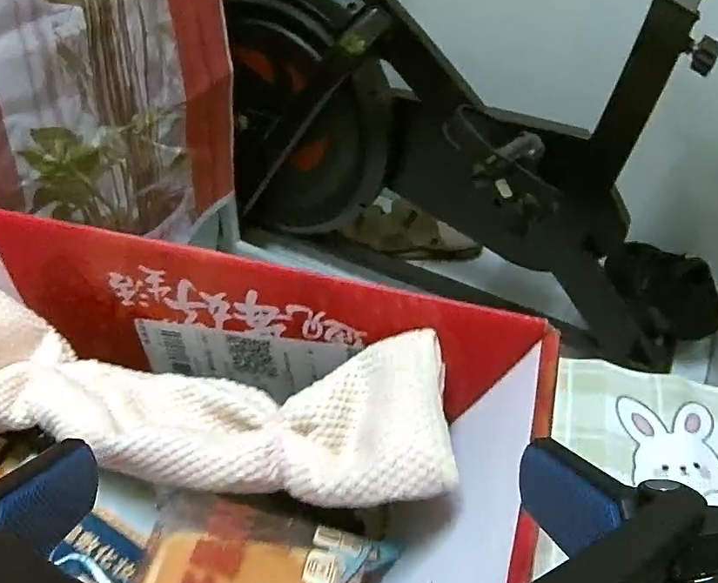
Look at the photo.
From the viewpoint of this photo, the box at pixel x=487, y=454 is 25.0 cm away.
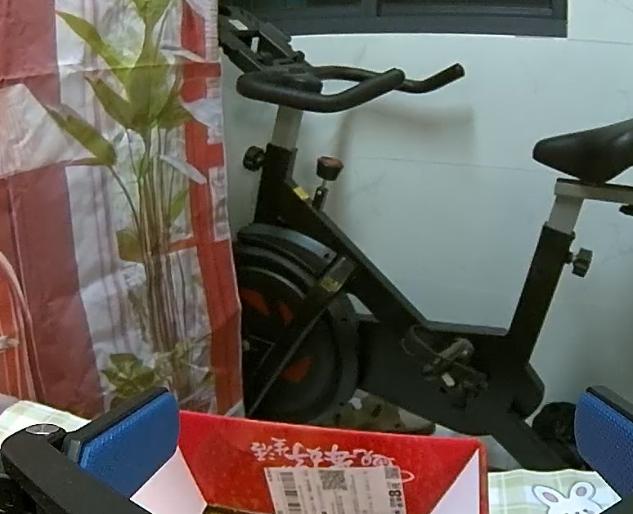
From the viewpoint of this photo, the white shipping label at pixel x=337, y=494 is 55.3 cm away.
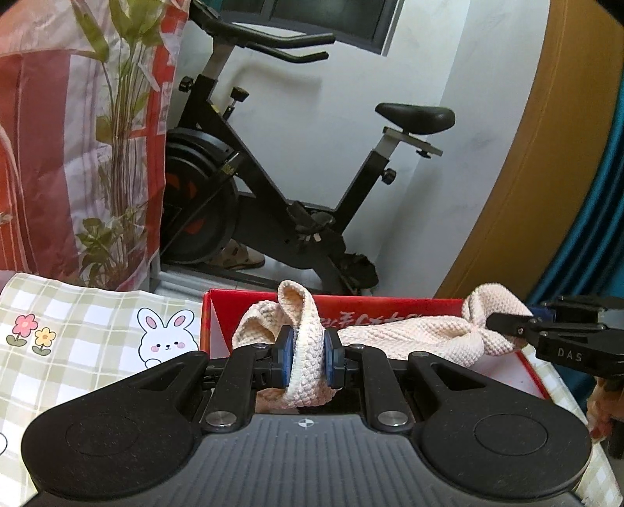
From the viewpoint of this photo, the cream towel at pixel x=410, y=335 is 20.1 cm away.
